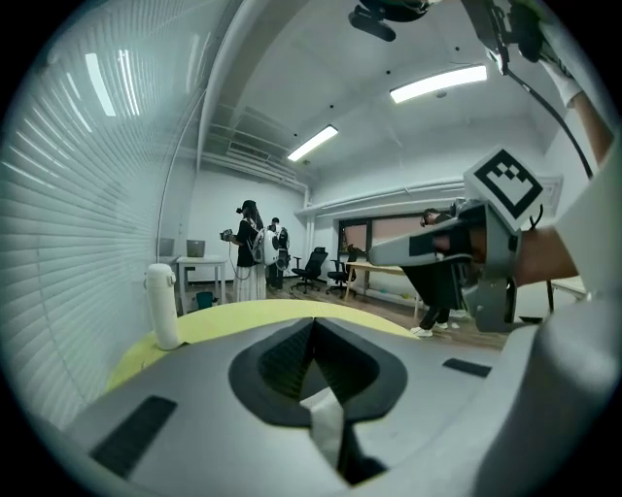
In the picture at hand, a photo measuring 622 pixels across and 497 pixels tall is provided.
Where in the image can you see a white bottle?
(163, 305)

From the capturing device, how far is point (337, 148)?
289.1 centimetres

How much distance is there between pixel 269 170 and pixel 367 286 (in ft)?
11.719

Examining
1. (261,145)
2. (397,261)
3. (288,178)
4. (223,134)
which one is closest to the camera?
(397,261)

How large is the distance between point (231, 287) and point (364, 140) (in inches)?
163.74

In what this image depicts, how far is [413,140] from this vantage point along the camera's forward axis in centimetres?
212.0

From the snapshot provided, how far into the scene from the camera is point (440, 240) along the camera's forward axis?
0.106 metres

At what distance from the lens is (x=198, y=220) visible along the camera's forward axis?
2558mm

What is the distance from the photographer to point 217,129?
2.166m

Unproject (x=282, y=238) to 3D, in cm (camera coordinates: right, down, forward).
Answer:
(-62.2, -19.2, 299.1)

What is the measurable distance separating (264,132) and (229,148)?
806 millimetres

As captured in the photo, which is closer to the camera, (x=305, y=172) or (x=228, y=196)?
(x=228, y=196)

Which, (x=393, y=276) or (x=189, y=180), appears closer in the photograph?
(x=189, y=180)

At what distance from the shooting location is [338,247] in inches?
153.85

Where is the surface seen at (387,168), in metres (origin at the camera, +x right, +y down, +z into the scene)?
(1.540, -1.628, 2.581)

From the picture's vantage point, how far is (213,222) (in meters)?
2.779

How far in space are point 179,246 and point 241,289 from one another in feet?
3.458

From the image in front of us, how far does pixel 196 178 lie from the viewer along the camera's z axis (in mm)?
2468
